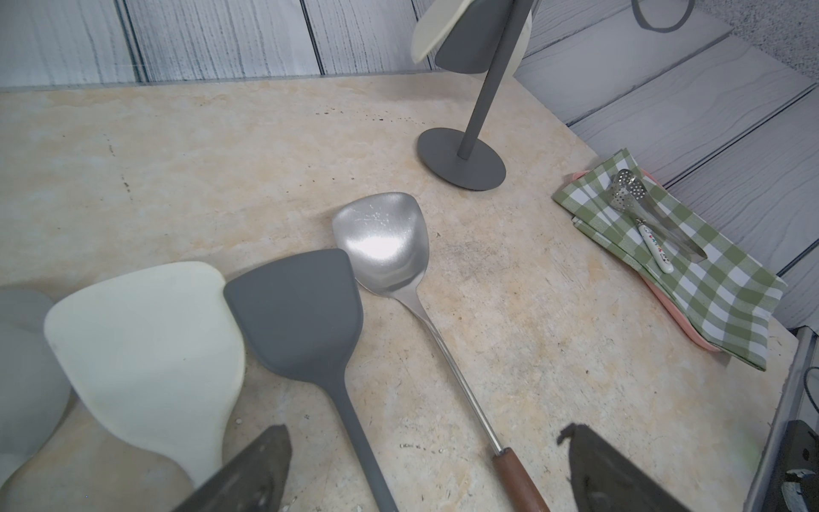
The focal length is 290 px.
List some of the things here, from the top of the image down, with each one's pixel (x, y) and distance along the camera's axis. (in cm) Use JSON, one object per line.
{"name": "metal tongs", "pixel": [627, 193], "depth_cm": 44.3}
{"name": "metal spatula", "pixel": [619, 197], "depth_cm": 44.8}
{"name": "green checkered cloth", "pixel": [728, 297], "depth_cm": 42.3}
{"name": "dark gray spatula", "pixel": [301, 315], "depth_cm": 21.9}
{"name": "pink tray", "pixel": [677, 315], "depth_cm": 37.0}
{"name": "white spatula", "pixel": [155, 355], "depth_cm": 17.9}

